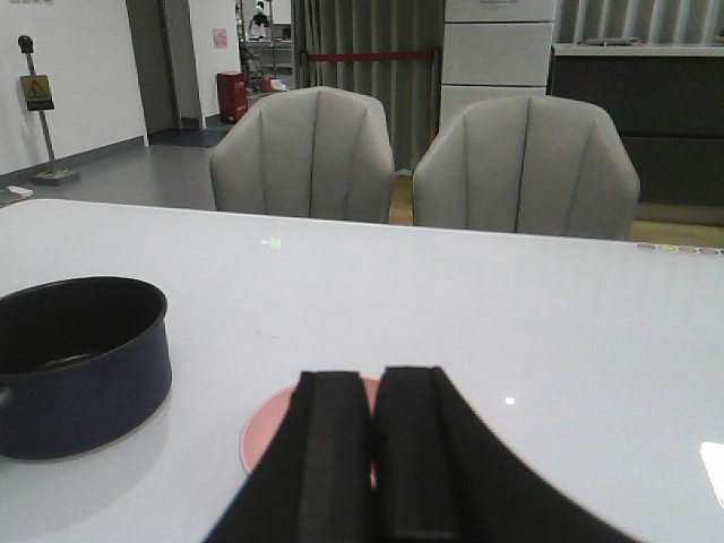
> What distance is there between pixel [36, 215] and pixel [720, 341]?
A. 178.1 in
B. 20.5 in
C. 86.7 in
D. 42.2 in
D
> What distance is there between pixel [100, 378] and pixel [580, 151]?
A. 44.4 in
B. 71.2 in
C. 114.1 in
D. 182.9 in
A
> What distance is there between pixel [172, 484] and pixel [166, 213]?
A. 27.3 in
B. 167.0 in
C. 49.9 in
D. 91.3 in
A
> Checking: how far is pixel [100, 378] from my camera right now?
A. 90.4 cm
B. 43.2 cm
B
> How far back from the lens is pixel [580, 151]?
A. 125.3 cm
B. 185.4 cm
A
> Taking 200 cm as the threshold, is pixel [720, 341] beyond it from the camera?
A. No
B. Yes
A
